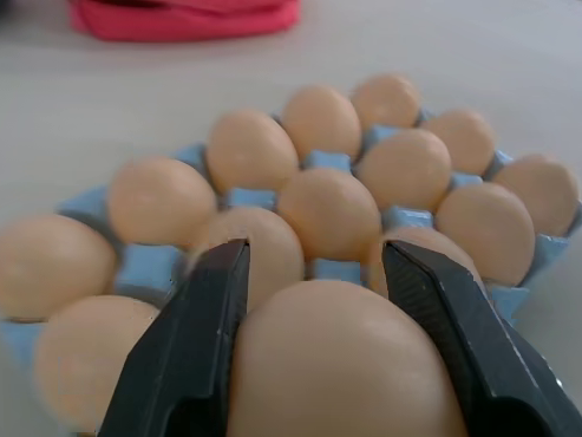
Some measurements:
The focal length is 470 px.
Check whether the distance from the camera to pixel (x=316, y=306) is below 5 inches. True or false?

True.

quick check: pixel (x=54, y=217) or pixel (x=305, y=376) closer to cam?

Pixel (x=305, y=376).

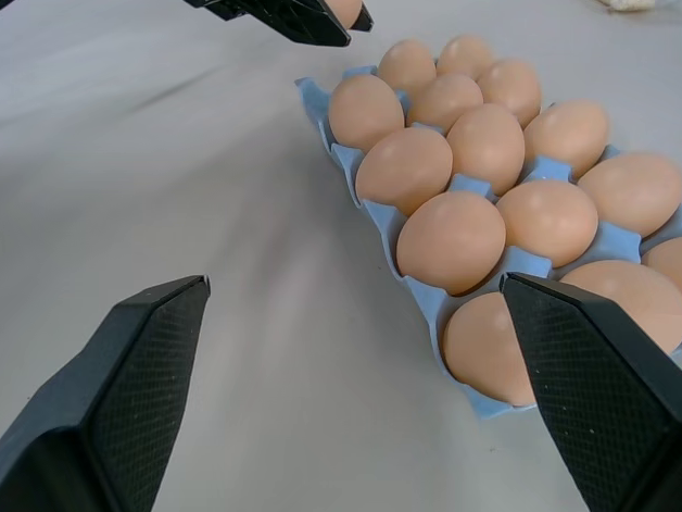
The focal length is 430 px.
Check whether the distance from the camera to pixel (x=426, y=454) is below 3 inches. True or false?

False.

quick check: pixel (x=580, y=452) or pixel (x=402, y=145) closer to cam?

Pixel (x=580, y=452).

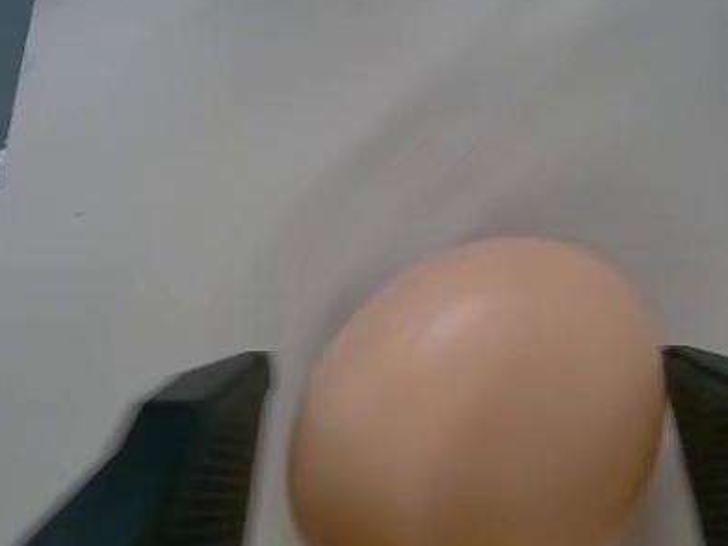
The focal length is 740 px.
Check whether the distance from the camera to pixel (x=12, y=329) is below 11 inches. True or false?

True.

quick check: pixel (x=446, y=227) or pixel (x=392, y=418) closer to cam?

Pixel (x=392, y=418).

